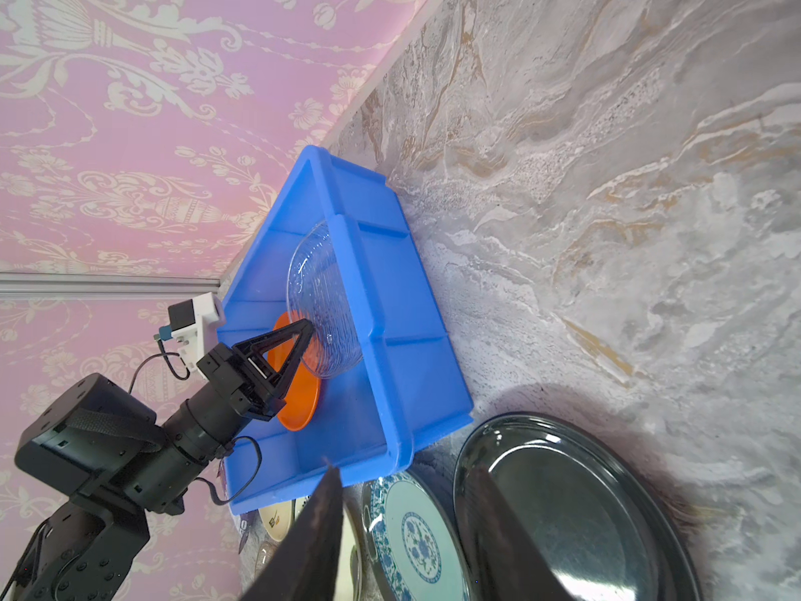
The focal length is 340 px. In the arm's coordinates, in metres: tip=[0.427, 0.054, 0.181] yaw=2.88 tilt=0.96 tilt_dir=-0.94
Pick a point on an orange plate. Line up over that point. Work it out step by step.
Orange plate: at (302, 397)
Going straight down, the gripper lands at: (601, 393)
Offset right in the picture ~ -0.364 m
Offset up in the picture ~ -0.057 m
Picture right, in the arm's axes = (cos(yaw), sin(yaw)) = (cos(2.88), sin(2.88)) = (-0.966, 0.259)
Picture up, in the arm's axes = (-sin(yaw), cos(yaw)) = (-0.259, -0.966)
Move = offset right * picture right + offset up * picture up = -0.364 * (-0.966, 0.259) + (-0.057) * (-0.259, -0.966) = (0.366, -0.039) m
Target = tip + move = (0.427, 0.054) + (0.366, -0.039) = (0.793, 0.015) m
Length of the move = sqrt(0.366**2 + (-0.039)**2) = 0.368 m
Already lined up (within 0.02 m)? 0.368 >= 0.02, so no
